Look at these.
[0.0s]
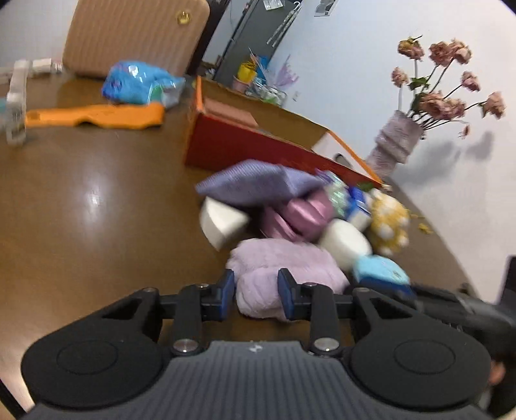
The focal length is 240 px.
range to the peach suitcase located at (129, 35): 32.9 cm
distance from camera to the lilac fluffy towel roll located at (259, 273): 15.3 cm
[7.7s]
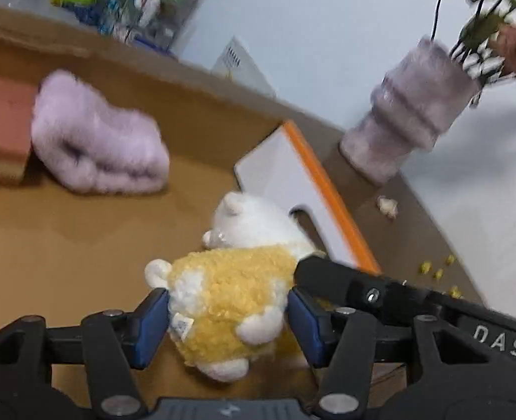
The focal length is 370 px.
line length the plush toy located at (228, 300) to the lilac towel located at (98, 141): 13.2 cm
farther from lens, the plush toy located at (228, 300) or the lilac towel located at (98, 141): The lilac towel
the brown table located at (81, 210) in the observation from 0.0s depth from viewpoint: 16.2 cm
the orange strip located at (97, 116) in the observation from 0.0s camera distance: 26.6 cm
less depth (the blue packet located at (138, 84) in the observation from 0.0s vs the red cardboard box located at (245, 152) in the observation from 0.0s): The red cardboard box
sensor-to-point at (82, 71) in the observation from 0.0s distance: 34.2 cm
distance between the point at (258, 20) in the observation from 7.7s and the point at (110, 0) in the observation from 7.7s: 129.8 cm
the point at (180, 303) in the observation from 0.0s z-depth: 8.6 cm
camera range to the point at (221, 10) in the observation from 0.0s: 310.0 cm
